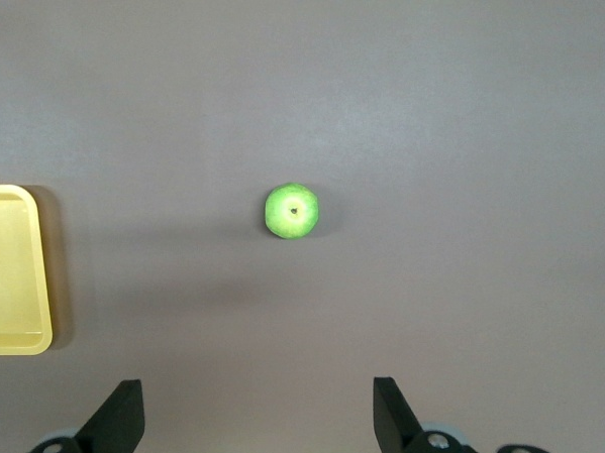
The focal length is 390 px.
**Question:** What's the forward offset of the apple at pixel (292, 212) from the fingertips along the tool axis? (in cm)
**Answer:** 37.0 cm.

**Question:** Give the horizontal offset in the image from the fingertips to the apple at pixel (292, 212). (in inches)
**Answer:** Right 1.0 in.

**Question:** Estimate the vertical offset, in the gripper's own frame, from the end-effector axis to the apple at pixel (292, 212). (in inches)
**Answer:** Up 2.3 in.

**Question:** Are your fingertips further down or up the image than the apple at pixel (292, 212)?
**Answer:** Down.

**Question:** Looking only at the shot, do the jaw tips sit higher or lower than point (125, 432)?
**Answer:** Higher.

